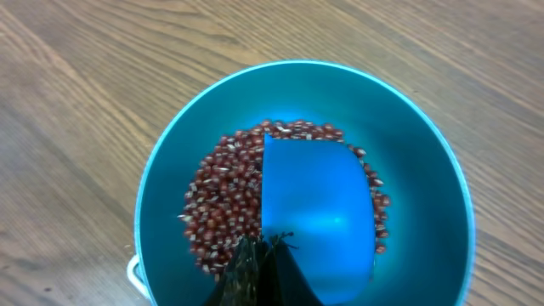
Of pixel (404,128) and pixel (92,170), the one sitting further away is pixel (92,170).
Of pixel (481,34) and pixel (409,157), the one sitting further away is pixel (481,34).
Of pixel (512,162) and pixel (403,271), the one sitting further away is pixel (512,162).
The vector from pixel (409,157) to pixel (512,162) has a length of 13 cm.
A string stretched from pixel (403,271) to pixel (92,170) would measure 27 cm.
In this image, the depth of pixel (166,161) is roughly 16 cm.
Between pixel (166,161) and pixel (481,34), the distance is 28 cm.
